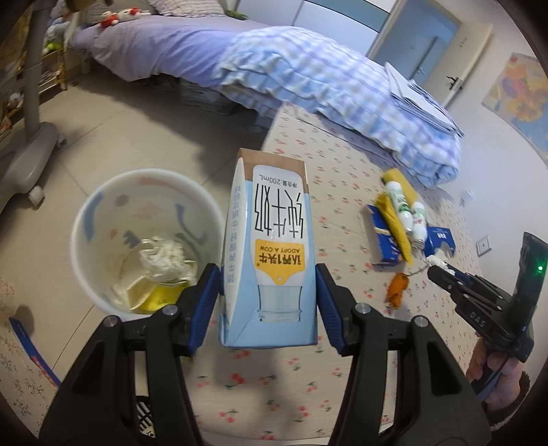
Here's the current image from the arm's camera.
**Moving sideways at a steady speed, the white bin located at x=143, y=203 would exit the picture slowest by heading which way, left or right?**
Right.

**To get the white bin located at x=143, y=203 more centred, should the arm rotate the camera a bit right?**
No.

